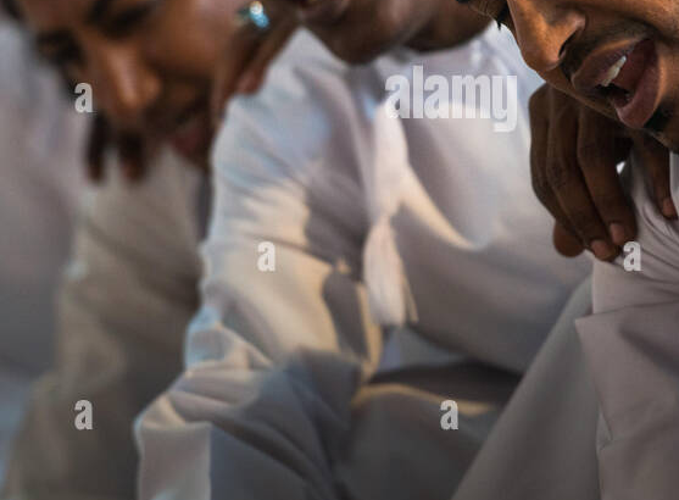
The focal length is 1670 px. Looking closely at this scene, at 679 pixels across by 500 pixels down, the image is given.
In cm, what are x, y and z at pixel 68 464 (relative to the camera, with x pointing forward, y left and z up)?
(238, 38, -30)

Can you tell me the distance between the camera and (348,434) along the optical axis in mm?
2035

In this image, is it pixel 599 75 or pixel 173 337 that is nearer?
pixel 599 75

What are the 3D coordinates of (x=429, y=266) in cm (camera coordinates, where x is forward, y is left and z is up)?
(202, -11, -2)

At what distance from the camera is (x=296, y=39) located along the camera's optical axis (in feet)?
6.88

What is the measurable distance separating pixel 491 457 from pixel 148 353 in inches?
29.6

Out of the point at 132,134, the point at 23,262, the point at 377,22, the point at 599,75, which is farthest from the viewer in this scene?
the point at 23,262

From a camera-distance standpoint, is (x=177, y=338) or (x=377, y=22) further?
(x=177, y=338)

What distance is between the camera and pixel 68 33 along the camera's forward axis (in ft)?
7.36

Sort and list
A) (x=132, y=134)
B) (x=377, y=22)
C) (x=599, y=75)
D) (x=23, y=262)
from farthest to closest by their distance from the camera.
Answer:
(x=23, y=262), (x=132, y=134), (x=377, y=22), (x=599, y=75)

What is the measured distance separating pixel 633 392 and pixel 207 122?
87 cm

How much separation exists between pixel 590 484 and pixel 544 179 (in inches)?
13.1

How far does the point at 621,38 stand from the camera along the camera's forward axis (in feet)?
4.51

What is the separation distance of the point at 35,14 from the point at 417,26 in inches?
25.0

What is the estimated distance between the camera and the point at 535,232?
6.34 feet

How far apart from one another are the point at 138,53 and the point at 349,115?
1.12 ft

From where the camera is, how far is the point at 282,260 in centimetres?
204

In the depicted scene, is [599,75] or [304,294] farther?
[304,294]

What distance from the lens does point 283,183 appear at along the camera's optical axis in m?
2.06

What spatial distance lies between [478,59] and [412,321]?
337mm

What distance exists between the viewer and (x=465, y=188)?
6.56ft

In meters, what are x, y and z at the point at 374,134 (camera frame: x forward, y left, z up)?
(2.03, -0.04, 0.14)

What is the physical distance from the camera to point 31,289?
3.04m
